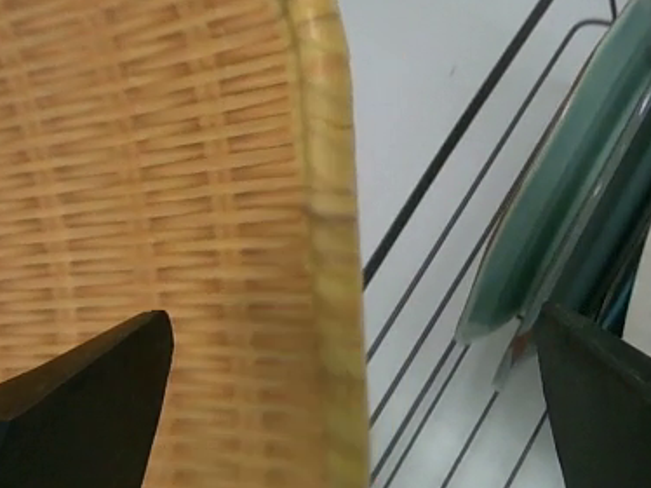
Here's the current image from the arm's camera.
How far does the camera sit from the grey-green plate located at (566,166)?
258 millimeters
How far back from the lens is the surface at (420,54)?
578 millimeters
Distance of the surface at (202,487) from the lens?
193 millimeters
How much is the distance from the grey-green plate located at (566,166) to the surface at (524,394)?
188 millimeters
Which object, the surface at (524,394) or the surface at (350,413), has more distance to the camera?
the surface at (524,394)
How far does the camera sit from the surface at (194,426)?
194 millimeters
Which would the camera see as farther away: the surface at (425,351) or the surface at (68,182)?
the surface at (425,351)
